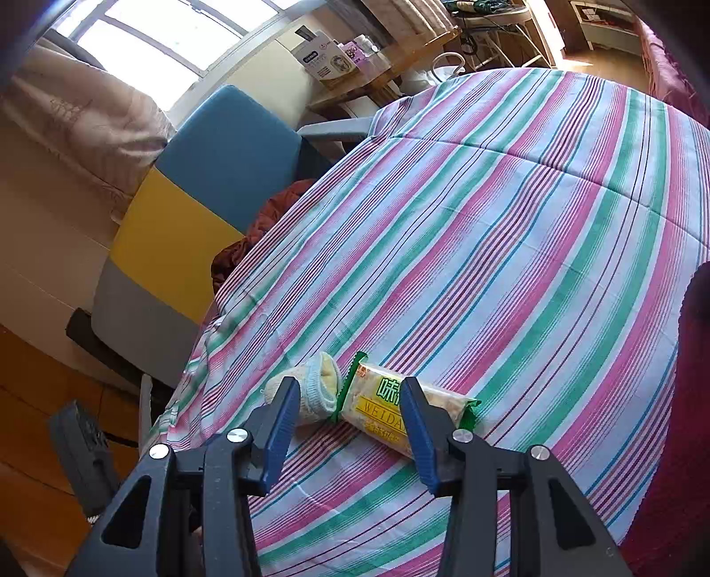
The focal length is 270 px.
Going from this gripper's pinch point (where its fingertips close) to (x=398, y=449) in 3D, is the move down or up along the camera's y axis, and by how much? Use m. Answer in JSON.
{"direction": "down", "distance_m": 0.056}

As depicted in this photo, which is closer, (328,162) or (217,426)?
(217,426)

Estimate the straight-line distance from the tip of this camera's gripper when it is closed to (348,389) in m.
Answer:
0.088

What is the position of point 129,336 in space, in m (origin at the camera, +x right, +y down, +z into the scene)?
(-0.890, 0.107, 0.842)

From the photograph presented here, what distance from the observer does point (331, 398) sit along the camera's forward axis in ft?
0.677

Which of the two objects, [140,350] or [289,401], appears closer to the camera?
[289,401]

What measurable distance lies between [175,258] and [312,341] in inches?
30.57

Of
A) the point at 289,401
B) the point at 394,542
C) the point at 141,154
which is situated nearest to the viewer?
the point at 289,401

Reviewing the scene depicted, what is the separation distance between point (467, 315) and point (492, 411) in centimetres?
7.3

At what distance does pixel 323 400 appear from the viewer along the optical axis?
0.202 m

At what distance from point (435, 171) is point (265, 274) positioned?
281mm

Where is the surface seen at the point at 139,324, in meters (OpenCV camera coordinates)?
(-0.821, 0.056, 0.836)

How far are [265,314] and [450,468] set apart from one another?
1.111 feet

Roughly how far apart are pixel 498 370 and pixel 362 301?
146 millimetres

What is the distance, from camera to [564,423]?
0.367 feet

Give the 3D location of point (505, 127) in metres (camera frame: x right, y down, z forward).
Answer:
(0.189, -0.222, 0.235)

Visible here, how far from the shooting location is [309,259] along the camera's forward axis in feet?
1.165

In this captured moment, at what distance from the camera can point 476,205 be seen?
221 mm

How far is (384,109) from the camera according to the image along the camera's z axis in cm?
44.0

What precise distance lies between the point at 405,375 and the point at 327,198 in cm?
30.9

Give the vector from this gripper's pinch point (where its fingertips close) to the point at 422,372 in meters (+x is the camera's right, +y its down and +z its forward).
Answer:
(0.053, 0.010, 0.065)

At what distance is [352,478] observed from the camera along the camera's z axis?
186mm

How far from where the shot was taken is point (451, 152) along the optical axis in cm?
27.3

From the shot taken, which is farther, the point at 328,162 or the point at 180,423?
the point at 328,162

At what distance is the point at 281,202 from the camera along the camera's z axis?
25.47 inches

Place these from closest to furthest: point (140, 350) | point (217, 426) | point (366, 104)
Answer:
point (217, 426), point (140, 350), point (366, 104)

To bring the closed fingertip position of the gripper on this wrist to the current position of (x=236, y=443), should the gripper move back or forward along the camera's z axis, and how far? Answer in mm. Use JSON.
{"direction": "back", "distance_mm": 58}
